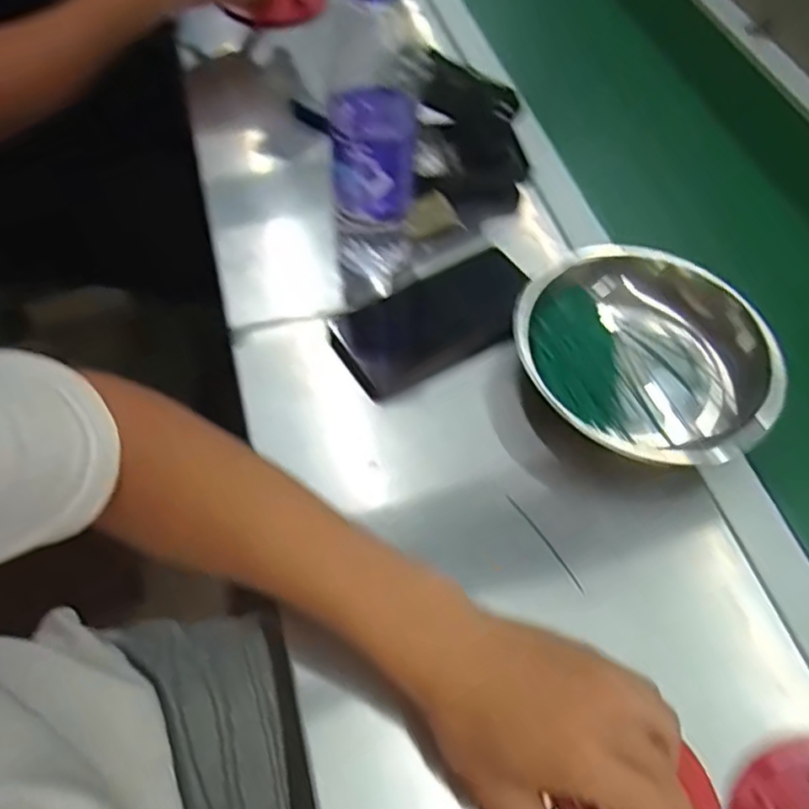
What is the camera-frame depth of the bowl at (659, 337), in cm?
48.8
